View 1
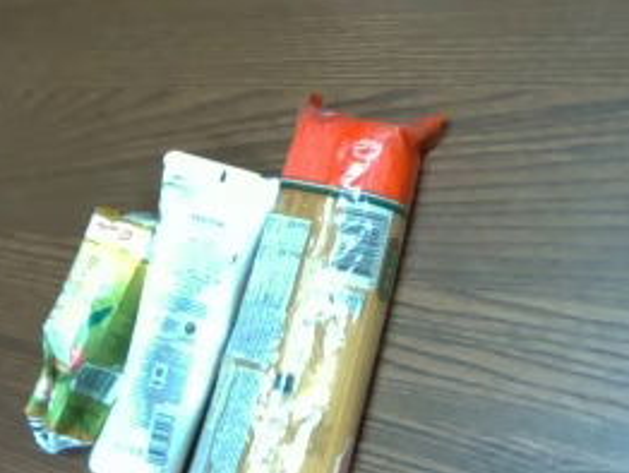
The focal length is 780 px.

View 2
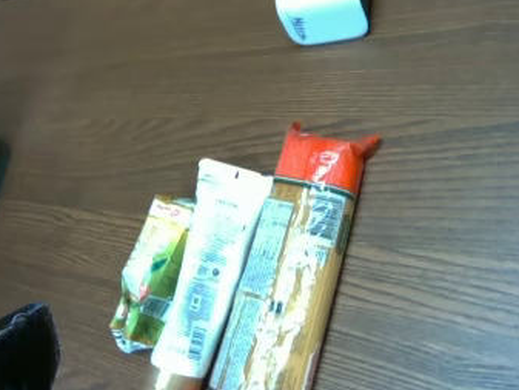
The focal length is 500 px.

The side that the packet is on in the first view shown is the left.
